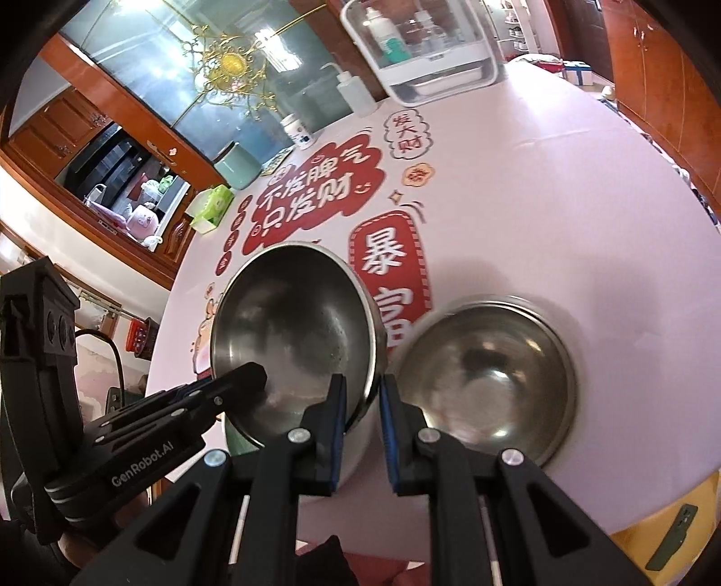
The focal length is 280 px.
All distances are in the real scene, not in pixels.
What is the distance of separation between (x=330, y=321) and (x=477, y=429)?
124mm

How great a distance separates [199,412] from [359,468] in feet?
0.586

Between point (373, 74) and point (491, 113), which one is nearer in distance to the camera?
point (491, 113)

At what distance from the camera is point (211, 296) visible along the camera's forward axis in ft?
1.689

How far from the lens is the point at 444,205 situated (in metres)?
0.316

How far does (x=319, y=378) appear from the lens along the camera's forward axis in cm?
15.7

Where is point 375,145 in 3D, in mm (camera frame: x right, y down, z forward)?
(26, -317, 460)

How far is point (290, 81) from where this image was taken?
54.0cm

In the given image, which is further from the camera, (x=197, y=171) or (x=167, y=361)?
(x=197, y=171)

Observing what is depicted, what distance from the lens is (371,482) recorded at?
0.720ft

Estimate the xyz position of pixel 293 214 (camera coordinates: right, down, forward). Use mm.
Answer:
(-128, -180, 482)

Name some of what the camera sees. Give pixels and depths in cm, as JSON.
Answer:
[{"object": "bowl", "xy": [293, 334], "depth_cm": 16.6}]

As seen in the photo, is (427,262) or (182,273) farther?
(182,273)

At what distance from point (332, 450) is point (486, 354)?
131 mm

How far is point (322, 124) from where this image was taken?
0.670 meters

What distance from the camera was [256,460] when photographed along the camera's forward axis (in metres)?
0.071

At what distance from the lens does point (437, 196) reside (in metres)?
0.328

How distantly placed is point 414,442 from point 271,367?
0.113m
